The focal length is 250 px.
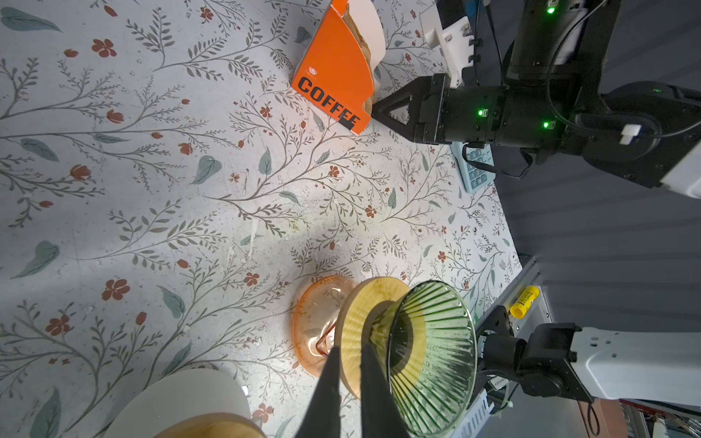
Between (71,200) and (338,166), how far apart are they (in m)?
0.257

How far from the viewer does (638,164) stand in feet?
0.652

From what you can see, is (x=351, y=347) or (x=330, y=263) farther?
(x=330, y=263)

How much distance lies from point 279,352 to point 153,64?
298 millimetres

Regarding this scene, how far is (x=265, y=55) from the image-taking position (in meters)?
0.306

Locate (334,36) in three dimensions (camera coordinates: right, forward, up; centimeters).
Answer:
(-1.6, 24.6, 17.0)

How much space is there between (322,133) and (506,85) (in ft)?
0.714

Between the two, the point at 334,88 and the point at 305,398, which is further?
the point at 334,88

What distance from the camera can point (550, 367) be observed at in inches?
13.25

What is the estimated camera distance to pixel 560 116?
0.711 feet

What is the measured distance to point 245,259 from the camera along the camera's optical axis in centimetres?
25.7

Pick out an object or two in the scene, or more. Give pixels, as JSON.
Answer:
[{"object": "green ribbed glass dripper", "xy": [432, 356]}]

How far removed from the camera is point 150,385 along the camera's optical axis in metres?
0.195

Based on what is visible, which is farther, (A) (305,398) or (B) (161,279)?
(A) (305,398)

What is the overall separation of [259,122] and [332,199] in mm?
122

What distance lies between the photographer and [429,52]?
508 mm

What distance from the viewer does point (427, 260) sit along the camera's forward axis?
40.7 cm

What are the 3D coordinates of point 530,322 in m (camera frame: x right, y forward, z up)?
(0.408, 0.558, -0.218)
